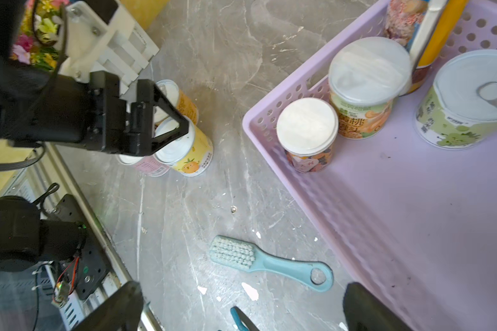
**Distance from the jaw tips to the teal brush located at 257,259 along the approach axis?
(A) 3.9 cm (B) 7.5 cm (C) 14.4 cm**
C

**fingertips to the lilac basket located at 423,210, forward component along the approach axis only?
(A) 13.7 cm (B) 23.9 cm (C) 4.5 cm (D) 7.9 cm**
A

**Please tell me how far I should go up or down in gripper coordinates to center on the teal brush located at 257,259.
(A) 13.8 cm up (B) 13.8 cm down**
B

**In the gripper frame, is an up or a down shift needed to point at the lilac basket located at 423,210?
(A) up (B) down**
B

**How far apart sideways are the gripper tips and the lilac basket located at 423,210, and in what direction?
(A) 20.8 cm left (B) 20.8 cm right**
B

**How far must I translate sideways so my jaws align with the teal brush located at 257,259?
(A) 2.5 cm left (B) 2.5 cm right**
B

